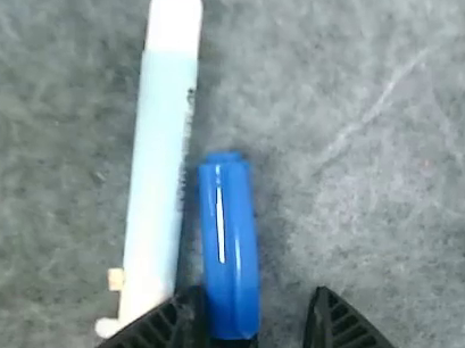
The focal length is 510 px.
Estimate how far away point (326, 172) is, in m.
0.119
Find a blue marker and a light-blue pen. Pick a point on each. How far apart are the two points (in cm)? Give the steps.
Blue marker: pixel (226, 205), depth: about 11.1 cm
Light-blue pen: pixel (168, 74), depth: about 10.7 cm
Offset in the image plane: about 3.0 cm
Depth offset = 11.1 - 10.7 = 0.4 cm
Straight-line distance = sqrt(offset in the image plane^2 + depth offset^2) = sqrt(3.0^2 + 0.4^2) = 3.0 cm
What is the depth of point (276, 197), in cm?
12.0
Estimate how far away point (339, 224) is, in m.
0.121
